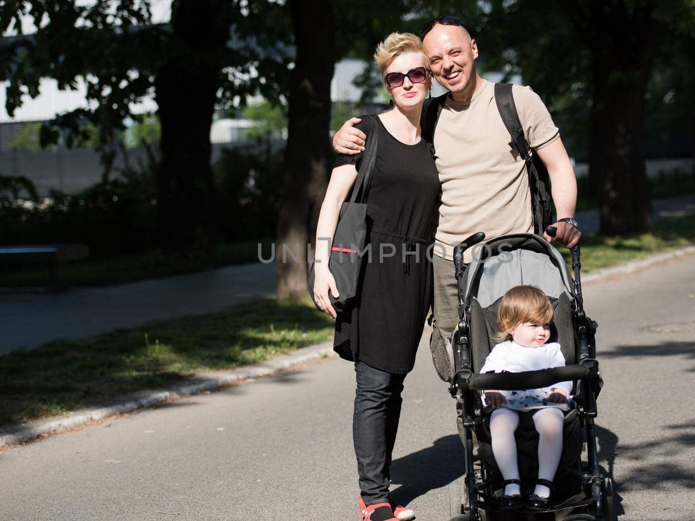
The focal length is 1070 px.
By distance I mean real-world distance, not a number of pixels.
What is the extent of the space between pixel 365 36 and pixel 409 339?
45.8ft

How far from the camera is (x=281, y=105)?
18665 millimetres

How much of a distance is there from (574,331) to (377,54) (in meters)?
1.59

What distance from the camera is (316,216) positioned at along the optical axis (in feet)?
44.4

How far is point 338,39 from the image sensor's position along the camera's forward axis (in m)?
17.9

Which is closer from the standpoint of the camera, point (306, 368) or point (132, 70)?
point (306, 368)

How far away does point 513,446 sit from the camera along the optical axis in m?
4.39

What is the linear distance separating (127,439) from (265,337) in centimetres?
353

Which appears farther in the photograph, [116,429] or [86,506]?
[116,429]

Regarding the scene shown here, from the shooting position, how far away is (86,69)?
16.6 meters

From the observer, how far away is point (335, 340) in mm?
5216

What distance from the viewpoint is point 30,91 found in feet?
50.7

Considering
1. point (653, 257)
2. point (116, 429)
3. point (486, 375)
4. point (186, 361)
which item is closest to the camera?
point (486, 375)

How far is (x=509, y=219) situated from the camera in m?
5.04

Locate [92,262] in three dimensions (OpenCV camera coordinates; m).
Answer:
(-4.80, 0.03, 20.33)

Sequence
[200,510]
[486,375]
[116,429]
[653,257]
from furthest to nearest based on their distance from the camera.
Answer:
1. [653,257]
2. [116,429]
3. [200,510]
4. [486,375]

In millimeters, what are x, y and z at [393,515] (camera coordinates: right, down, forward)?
(213, 1186, 4968)

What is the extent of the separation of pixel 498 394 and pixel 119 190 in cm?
1849

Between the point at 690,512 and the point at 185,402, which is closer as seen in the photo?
the point at 690,512

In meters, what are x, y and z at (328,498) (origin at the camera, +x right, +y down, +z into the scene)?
(-0.10, 1.25, 5.62)

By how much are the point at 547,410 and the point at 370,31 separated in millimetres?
14457

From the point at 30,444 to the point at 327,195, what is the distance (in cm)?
339

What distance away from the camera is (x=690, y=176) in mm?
46050
